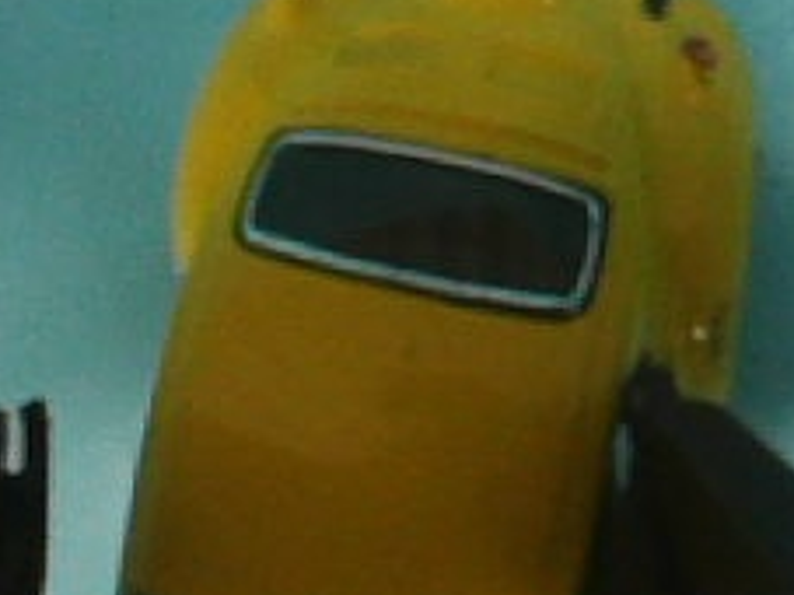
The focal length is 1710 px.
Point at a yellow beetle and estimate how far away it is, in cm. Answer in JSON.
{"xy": [463, 190], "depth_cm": 12.9}
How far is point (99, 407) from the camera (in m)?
0.169
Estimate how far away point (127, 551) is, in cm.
12.6
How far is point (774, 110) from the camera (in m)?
0.156
